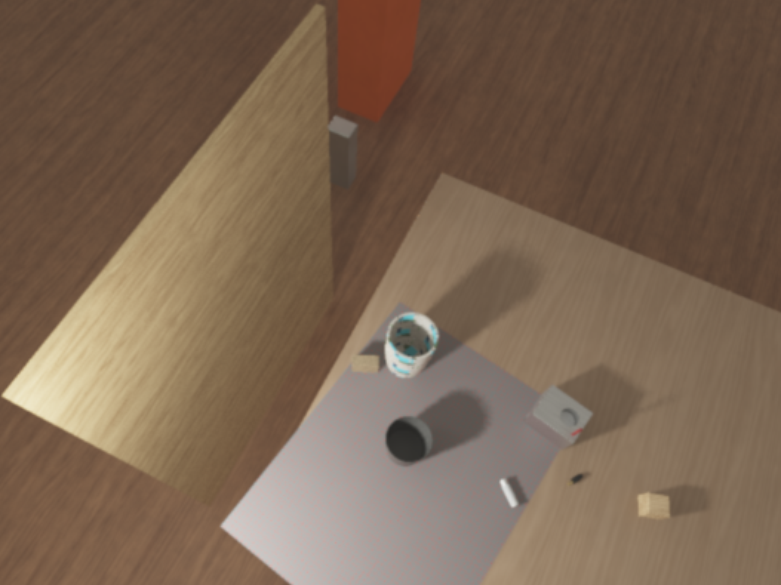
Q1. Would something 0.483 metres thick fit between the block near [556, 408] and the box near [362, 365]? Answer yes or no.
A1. no

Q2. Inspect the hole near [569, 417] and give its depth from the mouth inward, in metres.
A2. 0.022 metres

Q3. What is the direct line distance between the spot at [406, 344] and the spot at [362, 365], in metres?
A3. 0.115 metres

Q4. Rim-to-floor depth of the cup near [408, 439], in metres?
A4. 0.071 metres

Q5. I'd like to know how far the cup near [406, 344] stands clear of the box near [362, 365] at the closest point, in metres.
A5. 0.014 metres

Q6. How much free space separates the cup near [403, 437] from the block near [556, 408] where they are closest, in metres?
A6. 0.198 metres

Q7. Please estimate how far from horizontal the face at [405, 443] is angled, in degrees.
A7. 0°

